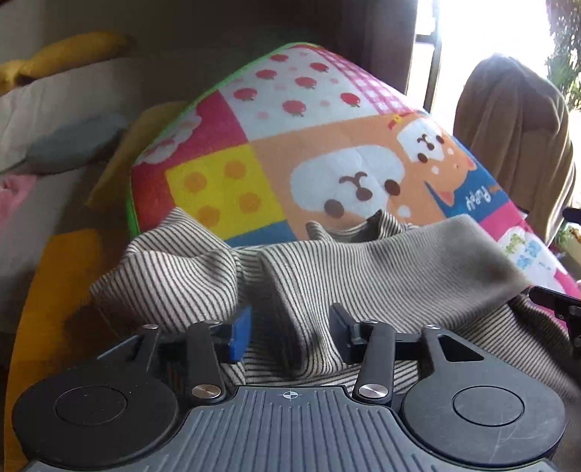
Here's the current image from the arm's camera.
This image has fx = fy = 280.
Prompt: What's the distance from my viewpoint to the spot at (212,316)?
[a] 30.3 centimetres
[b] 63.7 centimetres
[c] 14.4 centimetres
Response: [c] 14.4 centimetres

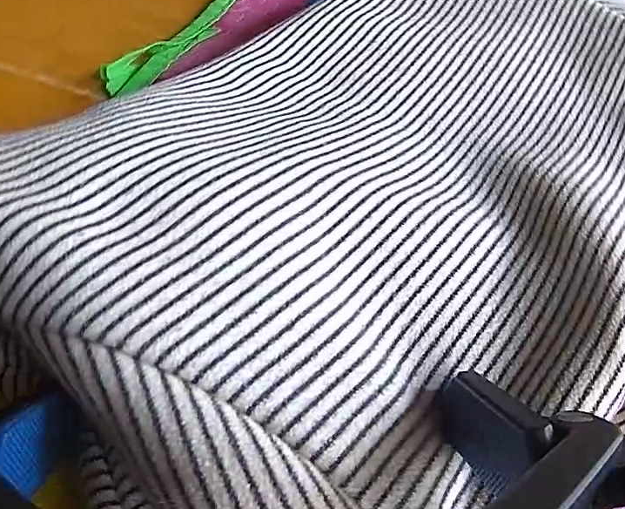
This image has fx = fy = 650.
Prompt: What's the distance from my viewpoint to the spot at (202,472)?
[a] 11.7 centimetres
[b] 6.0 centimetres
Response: [a] 11.7 centimetres

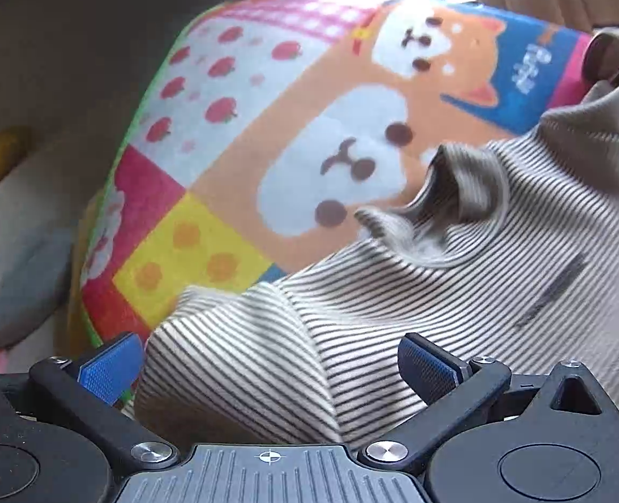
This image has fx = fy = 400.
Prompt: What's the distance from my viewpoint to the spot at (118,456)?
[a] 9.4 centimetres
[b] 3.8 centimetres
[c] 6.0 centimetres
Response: [c] 6.0 centimetres

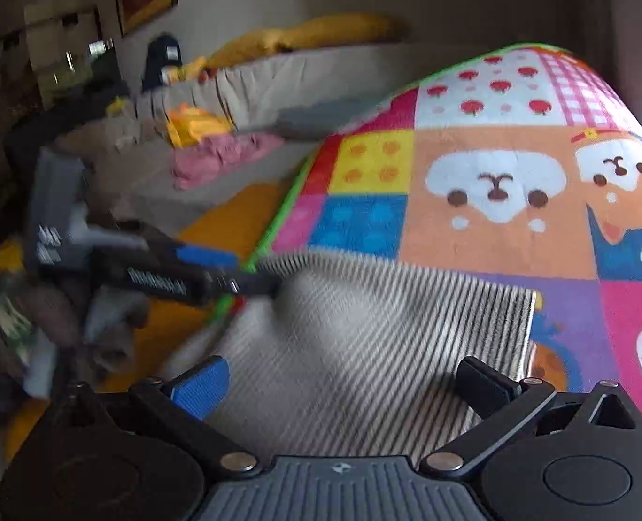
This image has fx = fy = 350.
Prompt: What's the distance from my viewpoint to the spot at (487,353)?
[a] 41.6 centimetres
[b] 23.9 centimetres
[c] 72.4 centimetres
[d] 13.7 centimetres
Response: [d] 13.7 centimetres

